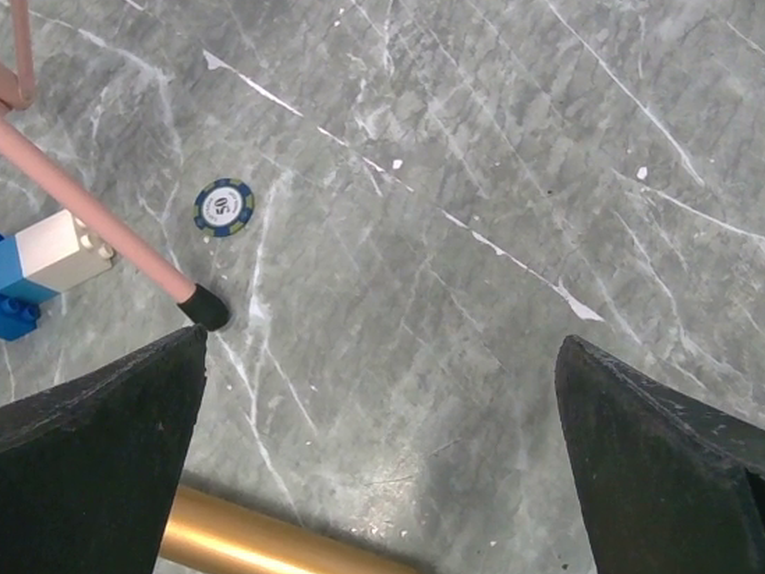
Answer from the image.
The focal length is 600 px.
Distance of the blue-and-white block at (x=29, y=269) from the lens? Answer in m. approx. 0.355 metres
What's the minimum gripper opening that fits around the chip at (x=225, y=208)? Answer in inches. approx. 1.6 inches
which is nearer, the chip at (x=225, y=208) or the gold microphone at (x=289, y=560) the gold microphone
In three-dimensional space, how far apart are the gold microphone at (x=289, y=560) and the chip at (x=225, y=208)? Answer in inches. approx. 8.3 inches
